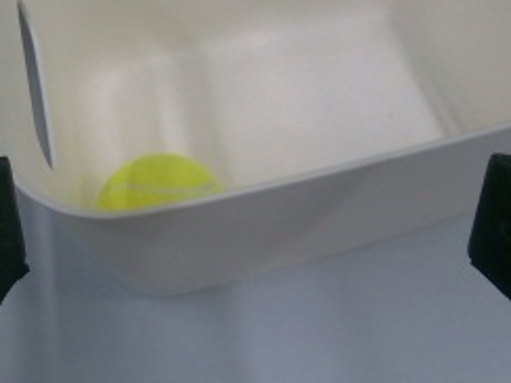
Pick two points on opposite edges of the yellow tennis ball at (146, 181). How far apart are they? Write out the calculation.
Actual span ~ 6.6 cm
Opposite edges: (100, 189), (208, 171)
Apparent span = sqrt((208 - 100)**2 + (189 - 171)**2) = 109 px
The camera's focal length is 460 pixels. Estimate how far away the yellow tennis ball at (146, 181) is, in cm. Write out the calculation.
Depth = focal length * actual span / apparent span = 460 * 6.6 / 109 = 27.9 cm
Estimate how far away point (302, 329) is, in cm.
24.6
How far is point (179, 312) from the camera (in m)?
0.250
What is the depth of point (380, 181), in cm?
14.2
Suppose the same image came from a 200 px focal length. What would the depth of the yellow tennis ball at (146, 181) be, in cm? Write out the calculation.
Depth = focal length * actual span / apparent span = 200 * 6.6 / 109 = 12.1 cm
